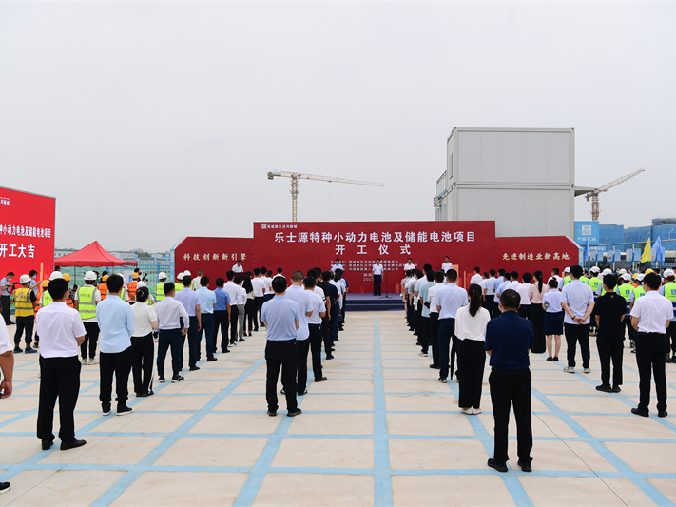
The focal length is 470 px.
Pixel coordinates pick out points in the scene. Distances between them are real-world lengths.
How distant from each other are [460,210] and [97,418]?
20.8m

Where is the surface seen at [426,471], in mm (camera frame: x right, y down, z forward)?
(749, 1845, 3961)

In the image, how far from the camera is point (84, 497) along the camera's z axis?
3555mm

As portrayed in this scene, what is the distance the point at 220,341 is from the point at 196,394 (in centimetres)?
499

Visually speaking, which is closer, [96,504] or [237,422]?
[96,504]

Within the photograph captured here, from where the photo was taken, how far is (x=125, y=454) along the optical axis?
173 inches

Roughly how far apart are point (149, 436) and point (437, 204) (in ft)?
94.5

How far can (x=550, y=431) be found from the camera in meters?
4.96

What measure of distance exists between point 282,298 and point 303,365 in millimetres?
1308

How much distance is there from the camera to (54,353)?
14.8ft

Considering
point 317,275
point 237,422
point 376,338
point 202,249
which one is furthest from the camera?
point 202,249

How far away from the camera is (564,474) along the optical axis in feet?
12.8

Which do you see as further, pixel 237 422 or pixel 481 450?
pixel 237 422

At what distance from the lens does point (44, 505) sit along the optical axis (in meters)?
3.45

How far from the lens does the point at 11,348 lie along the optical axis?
3.65m

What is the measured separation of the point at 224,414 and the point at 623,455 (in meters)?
4.19

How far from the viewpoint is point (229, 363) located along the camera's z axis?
8.66 m

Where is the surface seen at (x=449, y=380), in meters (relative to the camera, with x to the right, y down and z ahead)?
(1.72, 1.96, 7.21)

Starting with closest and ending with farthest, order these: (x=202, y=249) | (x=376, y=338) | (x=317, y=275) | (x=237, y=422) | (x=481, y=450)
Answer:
(x=481, y=450) → (x=237, y=422) → (x=317, y=275) → (x=376, y=338) → (x=202, y=249)

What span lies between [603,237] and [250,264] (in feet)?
119

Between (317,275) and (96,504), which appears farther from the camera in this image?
(317,275)

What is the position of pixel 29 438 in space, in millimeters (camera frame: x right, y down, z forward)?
(-3203, 1919, 4894)

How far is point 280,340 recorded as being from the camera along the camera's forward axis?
18.2 ft
